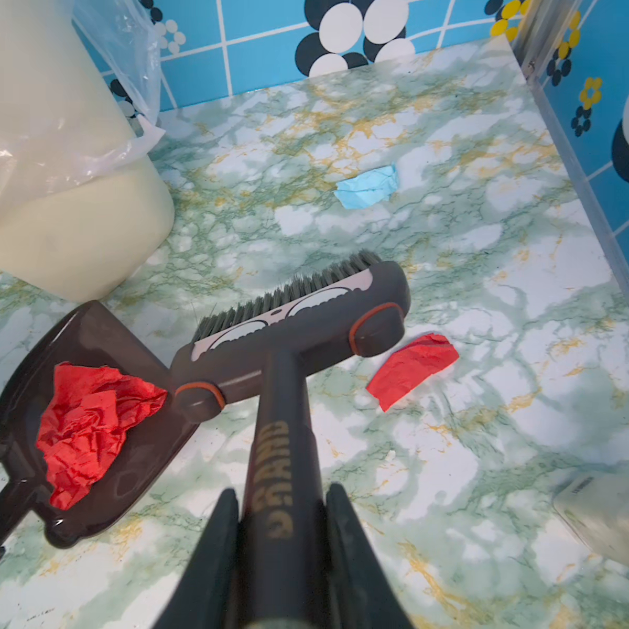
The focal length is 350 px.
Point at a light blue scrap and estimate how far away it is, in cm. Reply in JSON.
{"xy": [368, 185], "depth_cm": 41.1}
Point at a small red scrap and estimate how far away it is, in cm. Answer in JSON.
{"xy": [411, 362], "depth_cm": 33.8}
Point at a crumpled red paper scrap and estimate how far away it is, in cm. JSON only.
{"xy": [88, 420], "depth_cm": 28.9}
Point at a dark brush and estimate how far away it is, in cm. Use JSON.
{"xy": [293, 321], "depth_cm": 16.5}
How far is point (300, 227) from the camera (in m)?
0.426
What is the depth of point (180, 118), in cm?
52.7
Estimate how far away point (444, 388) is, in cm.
33.7
